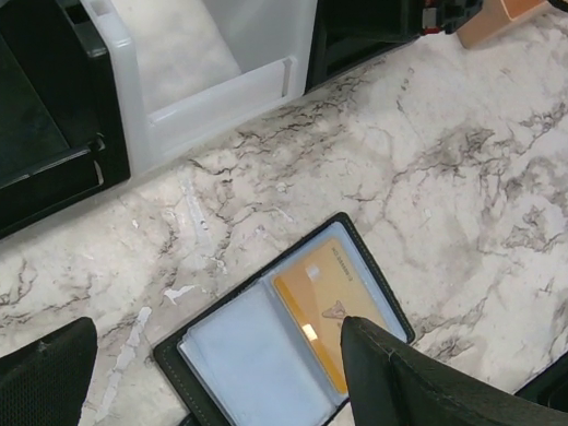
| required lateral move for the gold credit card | right |
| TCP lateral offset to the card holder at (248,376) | right: 0.01 m |
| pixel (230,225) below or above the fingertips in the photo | above |
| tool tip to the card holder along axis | 0.04 m |
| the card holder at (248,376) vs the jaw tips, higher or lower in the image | lower |
